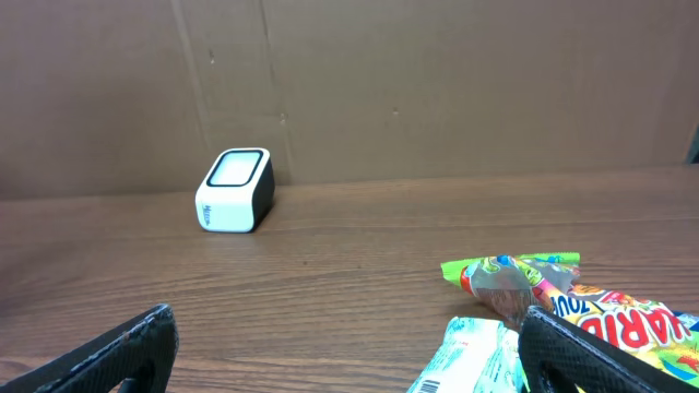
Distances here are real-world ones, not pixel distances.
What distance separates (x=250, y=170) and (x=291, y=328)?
10.48 inches

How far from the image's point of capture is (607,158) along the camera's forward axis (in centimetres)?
58.5

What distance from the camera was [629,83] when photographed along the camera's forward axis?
0.532m

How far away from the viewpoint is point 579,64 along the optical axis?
52.7 cm

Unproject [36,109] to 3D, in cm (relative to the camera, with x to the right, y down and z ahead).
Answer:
(-57.1, -15.7, 64.7)

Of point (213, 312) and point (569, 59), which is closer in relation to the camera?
point (213, 312)

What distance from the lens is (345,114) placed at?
0.591 m

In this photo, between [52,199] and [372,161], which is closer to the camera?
[372,161]

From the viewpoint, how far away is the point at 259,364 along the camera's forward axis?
0.305 m

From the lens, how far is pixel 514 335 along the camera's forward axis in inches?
10.45

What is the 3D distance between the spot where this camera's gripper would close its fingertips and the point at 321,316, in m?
0.270

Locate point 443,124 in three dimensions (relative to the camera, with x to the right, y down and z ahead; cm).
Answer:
(16.1, -11.6, 58.4)

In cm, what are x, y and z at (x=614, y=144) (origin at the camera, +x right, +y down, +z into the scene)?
(43.8, -8.2, 57.3)

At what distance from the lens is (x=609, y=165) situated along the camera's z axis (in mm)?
589

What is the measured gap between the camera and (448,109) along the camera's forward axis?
57.3 centimetres

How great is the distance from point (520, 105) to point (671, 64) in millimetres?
212

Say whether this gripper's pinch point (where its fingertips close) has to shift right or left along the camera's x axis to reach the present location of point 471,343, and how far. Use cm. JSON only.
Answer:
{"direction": "right", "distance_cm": 9.3}

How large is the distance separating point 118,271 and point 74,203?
1.113ft

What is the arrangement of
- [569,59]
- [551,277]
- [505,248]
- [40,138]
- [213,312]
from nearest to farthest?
[551,277] → [213,312] → [505,248] → [569,59] → [40,138]

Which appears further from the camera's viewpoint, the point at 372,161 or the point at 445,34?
the point at 372,161

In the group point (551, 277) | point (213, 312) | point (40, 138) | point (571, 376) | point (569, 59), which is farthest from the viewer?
point (40, 138)

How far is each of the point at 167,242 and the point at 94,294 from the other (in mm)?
114

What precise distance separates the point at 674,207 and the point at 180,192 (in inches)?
30.70

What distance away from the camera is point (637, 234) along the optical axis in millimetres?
415

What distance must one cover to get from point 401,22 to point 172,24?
0.360 m

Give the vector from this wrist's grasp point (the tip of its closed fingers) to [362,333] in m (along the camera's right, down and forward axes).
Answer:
(0.015, 0.092, 0.230)

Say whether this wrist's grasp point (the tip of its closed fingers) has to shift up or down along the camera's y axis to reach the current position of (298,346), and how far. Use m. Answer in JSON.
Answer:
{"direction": "down", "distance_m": 0.102}
